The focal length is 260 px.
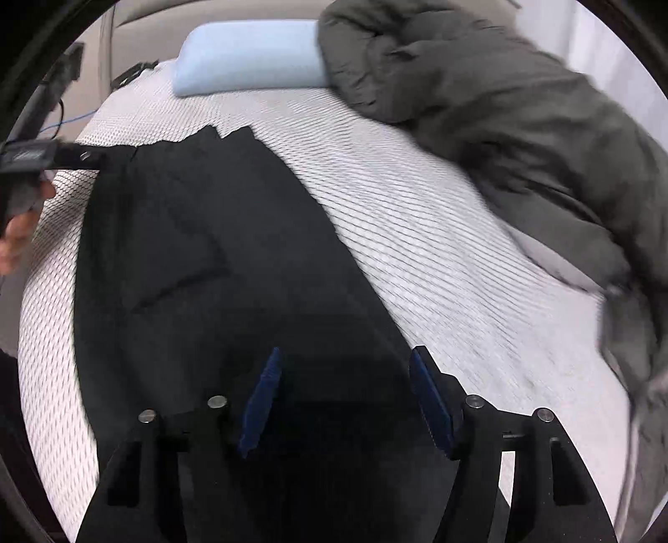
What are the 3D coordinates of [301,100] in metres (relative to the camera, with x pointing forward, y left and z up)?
(0.401, 0.079, 0.360)

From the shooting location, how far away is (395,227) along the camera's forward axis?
264 millimetres

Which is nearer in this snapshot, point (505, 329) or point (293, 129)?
point (505, 329)

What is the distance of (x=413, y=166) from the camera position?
33.9 centimetres

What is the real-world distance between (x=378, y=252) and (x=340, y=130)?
243 mm

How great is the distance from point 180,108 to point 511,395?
0.655m

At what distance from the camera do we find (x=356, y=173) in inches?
11.69

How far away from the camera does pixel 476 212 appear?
318mm

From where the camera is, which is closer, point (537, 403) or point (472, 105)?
point (537, 403)

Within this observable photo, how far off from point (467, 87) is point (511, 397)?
1.352ft

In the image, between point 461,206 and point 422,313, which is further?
point 461,206

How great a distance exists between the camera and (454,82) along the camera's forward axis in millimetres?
270

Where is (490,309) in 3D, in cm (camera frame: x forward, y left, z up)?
(23.9, -15.6, -2.6)

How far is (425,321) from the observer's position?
0.217 meters

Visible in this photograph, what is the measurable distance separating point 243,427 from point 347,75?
0.547 m

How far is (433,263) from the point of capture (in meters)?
0.252

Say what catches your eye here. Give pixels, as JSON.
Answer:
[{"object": "pants", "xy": [201, 259]}]

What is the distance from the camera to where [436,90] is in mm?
301
